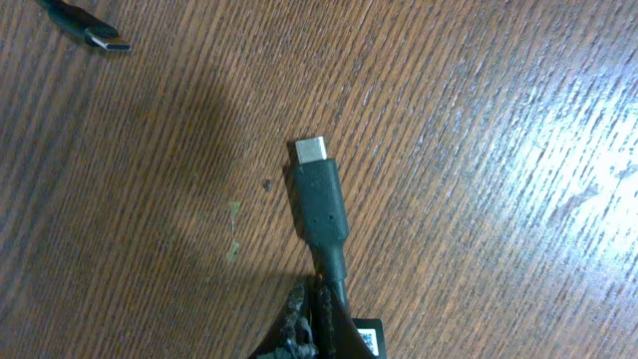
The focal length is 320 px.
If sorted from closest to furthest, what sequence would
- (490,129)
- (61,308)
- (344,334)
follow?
(344,334), (490,129), (61,308)

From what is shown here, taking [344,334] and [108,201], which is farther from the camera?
[108,201]

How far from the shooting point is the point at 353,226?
96 mm

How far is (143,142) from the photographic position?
0.10 m

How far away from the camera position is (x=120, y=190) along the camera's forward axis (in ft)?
0.35

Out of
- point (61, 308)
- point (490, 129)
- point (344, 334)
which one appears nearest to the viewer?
point (344, 334)

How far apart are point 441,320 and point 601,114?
71 millimetres

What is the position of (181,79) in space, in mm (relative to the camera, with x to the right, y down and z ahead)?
(-42, -31, 101)

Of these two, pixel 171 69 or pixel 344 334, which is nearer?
pixel 344 334

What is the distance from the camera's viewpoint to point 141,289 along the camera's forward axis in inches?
4.24

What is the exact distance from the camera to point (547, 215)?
0.290 ft

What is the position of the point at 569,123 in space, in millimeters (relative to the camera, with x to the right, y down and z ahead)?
(68, -15, 86)

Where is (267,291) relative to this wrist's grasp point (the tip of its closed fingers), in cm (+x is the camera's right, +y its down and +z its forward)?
(-1.5, 0.1, 0.7)

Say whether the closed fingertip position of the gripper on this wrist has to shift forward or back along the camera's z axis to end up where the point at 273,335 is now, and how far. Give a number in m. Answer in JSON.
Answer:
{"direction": "back", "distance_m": 0.032}

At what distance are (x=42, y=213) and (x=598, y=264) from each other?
174 millimetres

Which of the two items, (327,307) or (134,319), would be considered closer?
(327,307)

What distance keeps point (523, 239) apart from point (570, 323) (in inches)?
1.05

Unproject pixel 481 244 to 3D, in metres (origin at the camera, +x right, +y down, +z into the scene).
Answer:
(0.047, 0.019, 0.091)

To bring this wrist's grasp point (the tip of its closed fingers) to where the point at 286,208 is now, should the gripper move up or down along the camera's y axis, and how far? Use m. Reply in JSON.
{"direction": "up", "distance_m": 0.026}

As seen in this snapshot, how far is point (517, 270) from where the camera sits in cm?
9.0

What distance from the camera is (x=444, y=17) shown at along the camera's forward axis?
89 millimetres

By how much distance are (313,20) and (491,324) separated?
10.2 centimetres

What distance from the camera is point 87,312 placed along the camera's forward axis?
11.1cm

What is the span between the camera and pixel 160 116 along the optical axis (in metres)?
0.10

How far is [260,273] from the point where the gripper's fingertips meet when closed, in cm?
1.9

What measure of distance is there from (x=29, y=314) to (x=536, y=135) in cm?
17.6

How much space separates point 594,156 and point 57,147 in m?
0.16
